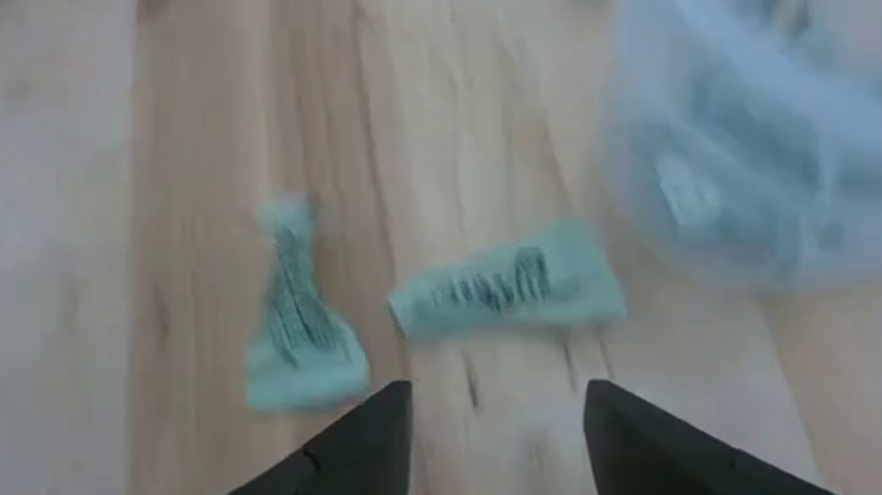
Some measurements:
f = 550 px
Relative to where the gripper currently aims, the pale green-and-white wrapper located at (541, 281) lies 1.4 centimetres right and 1.1 centimetres up.
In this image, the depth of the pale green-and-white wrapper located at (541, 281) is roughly 14.5 centimetres.
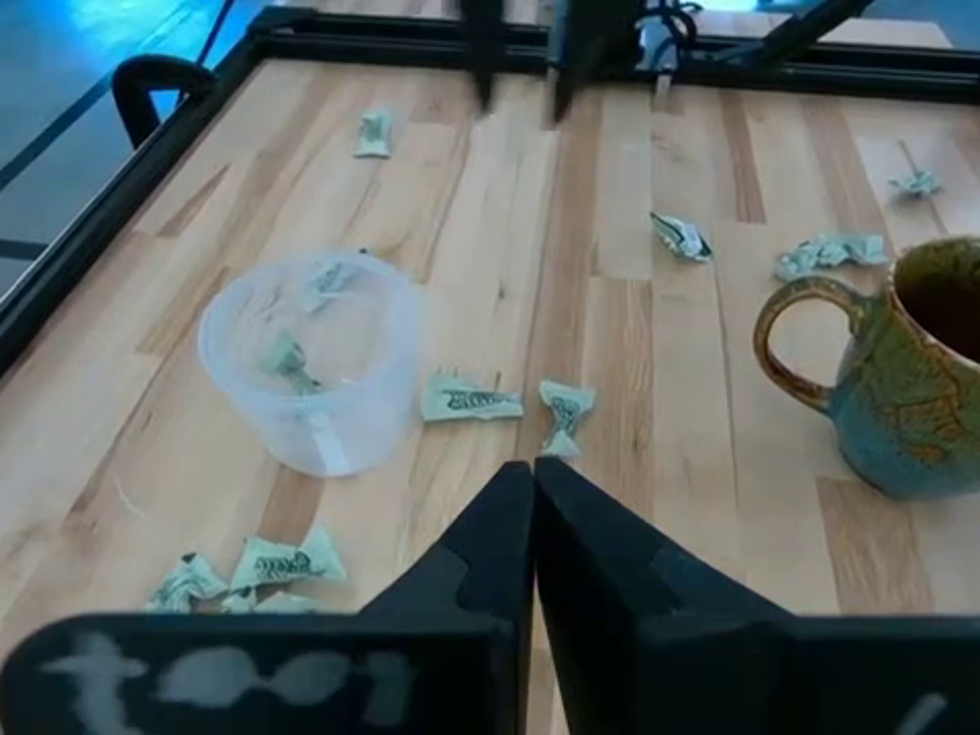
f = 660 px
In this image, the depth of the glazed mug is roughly 27.2 centimetres.
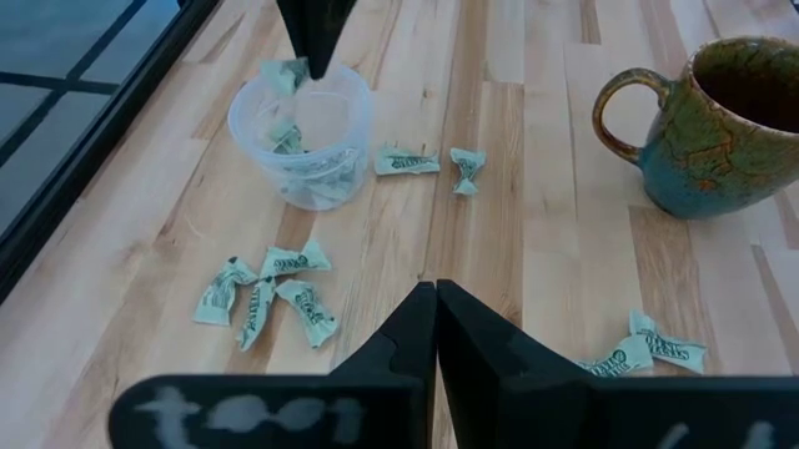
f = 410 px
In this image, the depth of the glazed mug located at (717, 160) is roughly 26.2 centimetres.
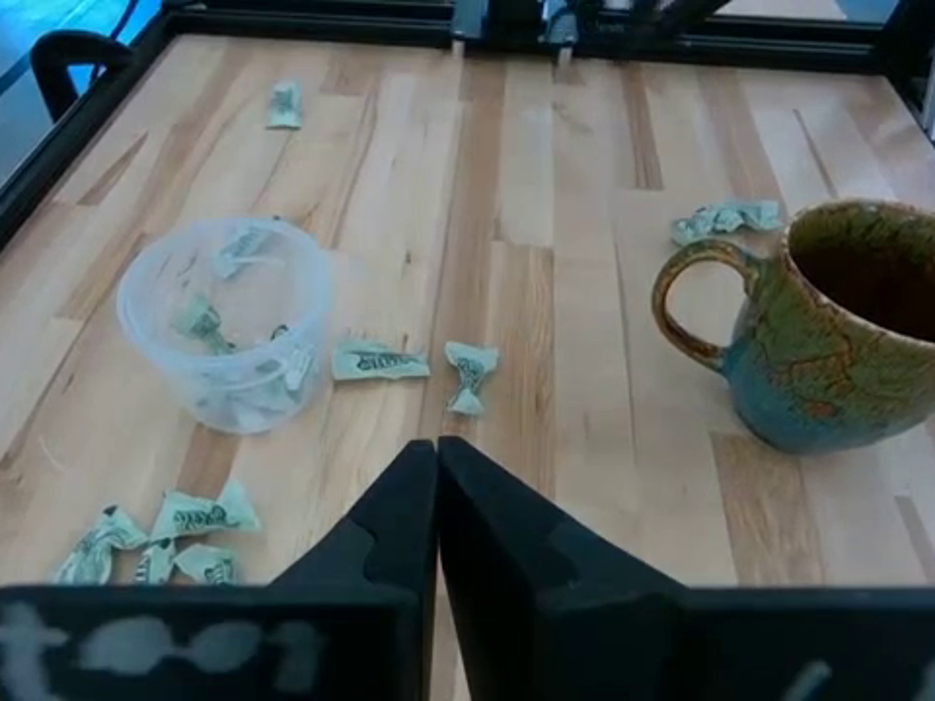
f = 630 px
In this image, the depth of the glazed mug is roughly 25.9 centimetres.
